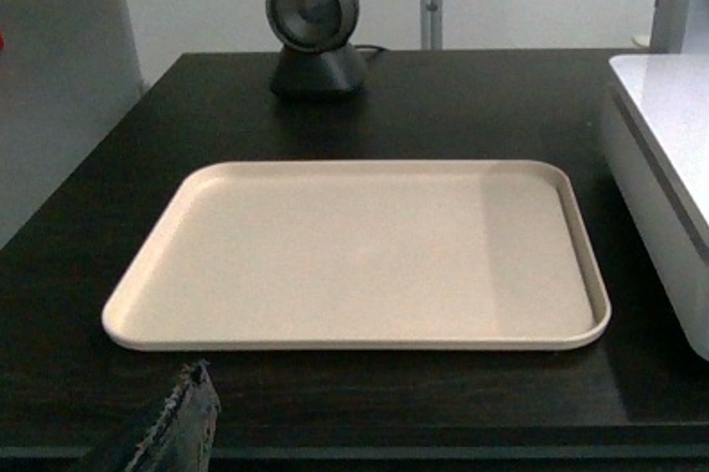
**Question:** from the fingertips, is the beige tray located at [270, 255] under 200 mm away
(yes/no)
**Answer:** no

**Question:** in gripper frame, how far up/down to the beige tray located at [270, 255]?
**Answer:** 207 mm down

